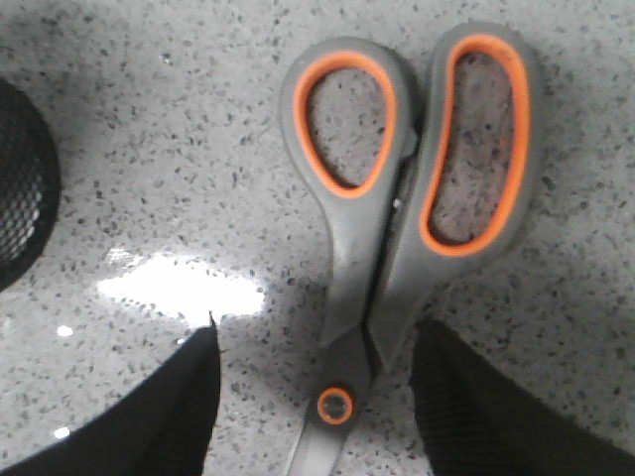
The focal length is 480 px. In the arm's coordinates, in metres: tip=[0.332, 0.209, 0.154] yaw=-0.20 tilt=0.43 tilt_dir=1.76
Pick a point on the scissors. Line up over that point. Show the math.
Scissors: pixel (382, 282)
Spot straight below the gripper: (340, 335)
Error right in the image ~ 0.013 m
Error up in the image ~ 0.016 m
Image right, in the arm's axes = (cos(yaw), sin(yaw)) = (cos(-0.20), sin(-0.20)) = (0.980, -0.199)
Image up, in the arm's axes = (-sin(yaw), cos(yaw)) = (0.199, 0.980)
Move = error right * image right + error up * image up = 0.013 * (0.980, -0.199) + 0.016 * (0.199, 0.980) = (0.016, 0.013) m
Target = tip + move = (0.332, 0.209) + (0.016, 0.013) = (0.348, 0.222) m
Distance to move = sqrt(0.016**2 + 0.013**2) = 0.021 m
Lined up already (within 0.02 m)? 0.021 >= 0.02, so no
